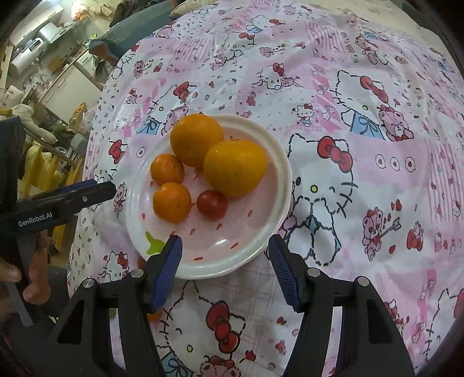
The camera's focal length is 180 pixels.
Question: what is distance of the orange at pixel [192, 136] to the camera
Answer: approximately 18.3 cm

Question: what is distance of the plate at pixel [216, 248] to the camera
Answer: approximately 17.4 cm

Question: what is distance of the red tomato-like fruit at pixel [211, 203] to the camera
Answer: approximately 17.5 cm

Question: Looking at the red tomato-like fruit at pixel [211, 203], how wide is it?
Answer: approximately 3.2 cm

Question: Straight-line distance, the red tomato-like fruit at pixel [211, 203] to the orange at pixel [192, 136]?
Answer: approximately 7.4 cm

